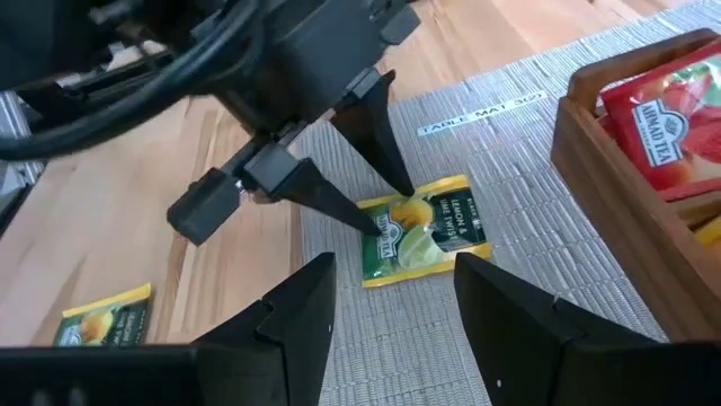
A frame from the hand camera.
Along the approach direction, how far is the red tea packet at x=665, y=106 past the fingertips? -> Roughly 8.0 centimetres ahead of the tips.
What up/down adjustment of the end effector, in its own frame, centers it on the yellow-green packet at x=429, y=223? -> It's 3.7 centimetres down in the gripper's frame.
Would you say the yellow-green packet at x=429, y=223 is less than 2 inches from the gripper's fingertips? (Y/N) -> N.
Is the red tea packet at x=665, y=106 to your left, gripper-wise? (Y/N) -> N.
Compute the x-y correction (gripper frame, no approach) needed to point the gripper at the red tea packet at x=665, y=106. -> Move the gripper 12.9 centimetres right and 3.8 centimetres up.
